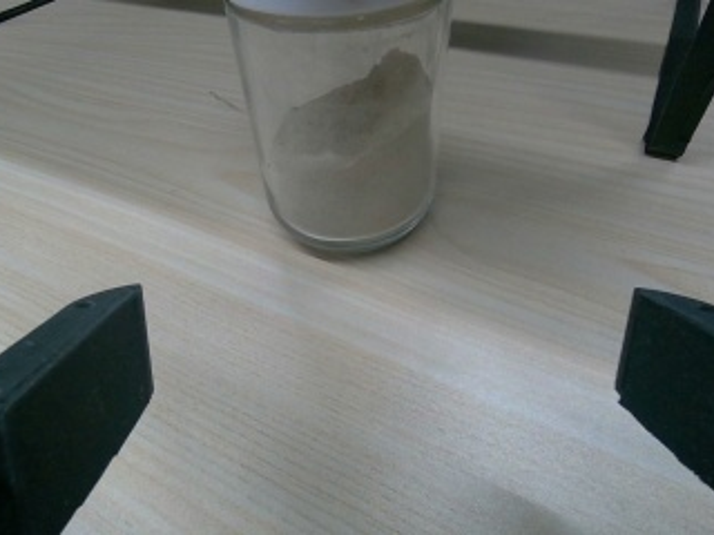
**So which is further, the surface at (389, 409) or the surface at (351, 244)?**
The surface at (351, 244).

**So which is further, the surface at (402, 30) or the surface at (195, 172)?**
The surface at (195, 172).

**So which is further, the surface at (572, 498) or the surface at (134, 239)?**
The surface at (134, 239).

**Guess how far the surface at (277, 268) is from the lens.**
17.3 cm.

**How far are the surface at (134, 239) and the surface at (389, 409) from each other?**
11.8 cm.

